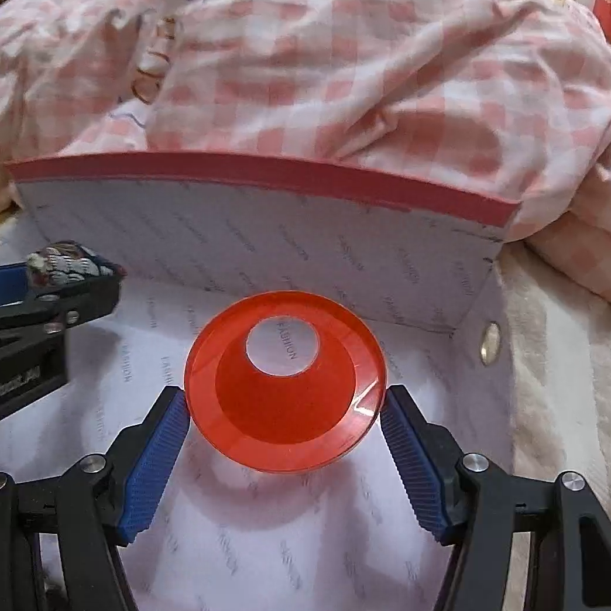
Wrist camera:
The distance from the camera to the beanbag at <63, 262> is 137 mm.
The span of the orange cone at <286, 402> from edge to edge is 68 mm.
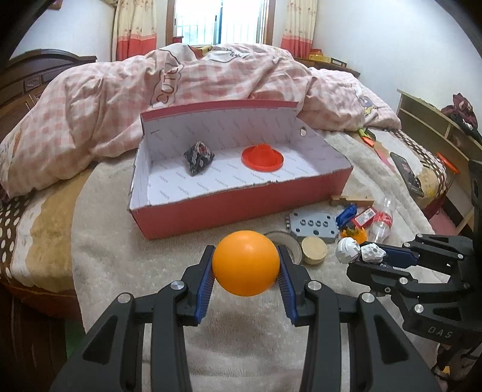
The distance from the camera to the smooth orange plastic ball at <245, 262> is 91 mm.
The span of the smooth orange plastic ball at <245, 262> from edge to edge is 38 mm.
